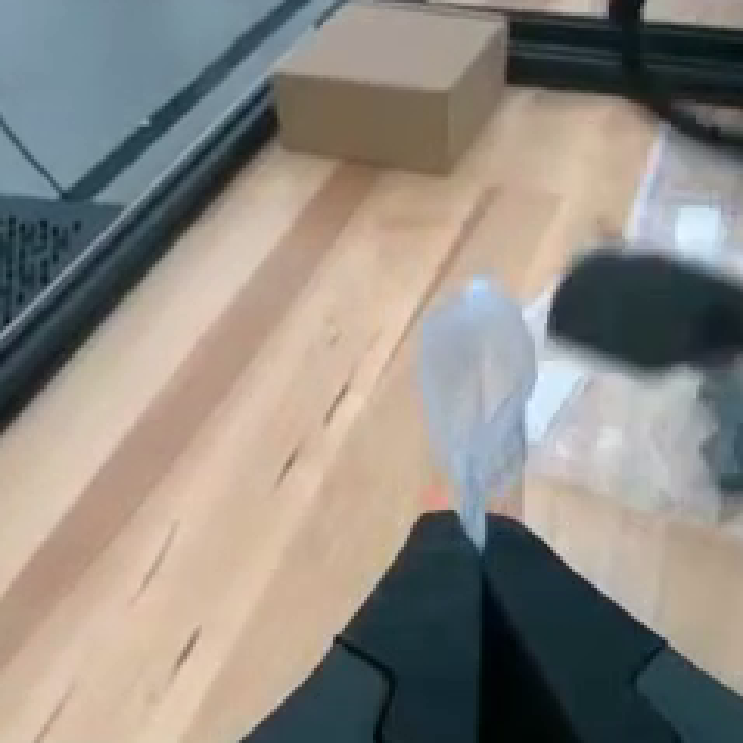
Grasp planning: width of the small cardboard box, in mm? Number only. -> 126
